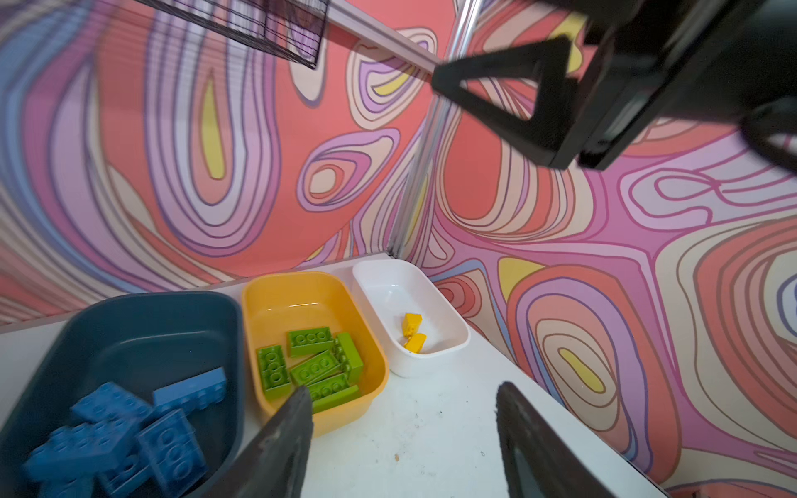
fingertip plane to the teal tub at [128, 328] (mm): 217
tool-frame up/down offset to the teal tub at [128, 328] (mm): 163 down
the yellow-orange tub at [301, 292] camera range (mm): 504
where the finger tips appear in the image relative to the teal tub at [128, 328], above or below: below
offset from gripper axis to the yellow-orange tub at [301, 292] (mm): 174 left, 211 down
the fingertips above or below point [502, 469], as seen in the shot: above
